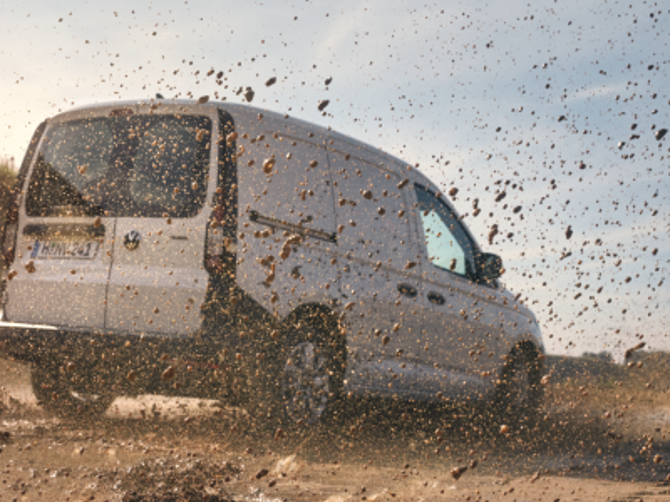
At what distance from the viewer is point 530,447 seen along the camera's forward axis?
8324 millimetres

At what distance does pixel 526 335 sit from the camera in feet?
30.4

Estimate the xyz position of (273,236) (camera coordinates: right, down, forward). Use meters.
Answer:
(-0.45, -0.10, 6.16)

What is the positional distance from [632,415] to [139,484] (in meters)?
8.73

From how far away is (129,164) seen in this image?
20.3 feet

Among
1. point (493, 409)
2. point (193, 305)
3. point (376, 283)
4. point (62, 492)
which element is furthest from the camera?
point (493, 409)

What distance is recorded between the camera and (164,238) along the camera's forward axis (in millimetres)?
5965

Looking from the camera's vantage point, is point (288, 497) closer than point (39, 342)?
Yes

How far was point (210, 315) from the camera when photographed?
19.1ft

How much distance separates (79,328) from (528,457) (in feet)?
13.4

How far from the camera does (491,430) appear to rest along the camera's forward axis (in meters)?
8.78

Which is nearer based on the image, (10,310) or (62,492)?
(62,492)

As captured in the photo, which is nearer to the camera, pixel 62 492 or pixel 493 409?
pixel 62 492

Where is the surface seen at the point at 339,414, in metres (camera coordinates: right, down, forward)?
(0.03, 1.38, 7.09)

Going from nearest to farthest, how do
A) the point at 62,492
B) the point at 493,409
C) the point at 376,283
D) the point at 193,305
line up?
1. the point at 62,492
2. the point at 193,305
3. the point at 376,283
4. the point at 493,409

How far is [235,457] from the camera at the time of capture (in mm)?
5846

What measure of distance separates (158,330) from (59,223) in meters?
1.27

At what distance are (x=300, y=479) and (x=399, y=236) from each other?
2667 millimetres

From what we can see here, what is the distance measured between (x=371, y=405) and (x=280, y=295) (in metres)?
1.98

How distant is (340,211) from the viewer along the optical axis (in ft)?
22.2

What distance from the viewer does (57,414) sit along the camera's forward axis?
7549 millimetres

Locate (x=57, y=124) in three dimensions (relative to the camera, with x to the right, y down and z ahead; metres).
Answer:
(-2.19, -1.00, 6.69)

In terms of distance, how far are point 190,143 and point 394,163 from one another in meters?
2.22
